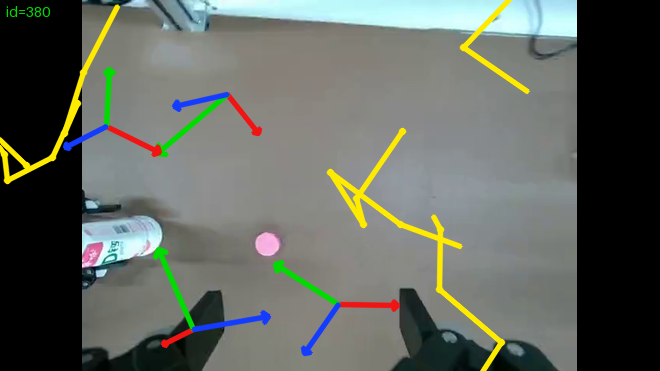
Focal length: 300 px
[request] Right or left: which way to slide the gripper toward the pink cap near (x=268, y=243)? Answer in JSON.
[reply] {"answer": "left"}
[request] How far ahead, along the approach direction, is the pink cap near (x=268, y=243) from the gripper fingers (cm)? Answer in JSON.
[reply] {"answer_cm": 34.0}
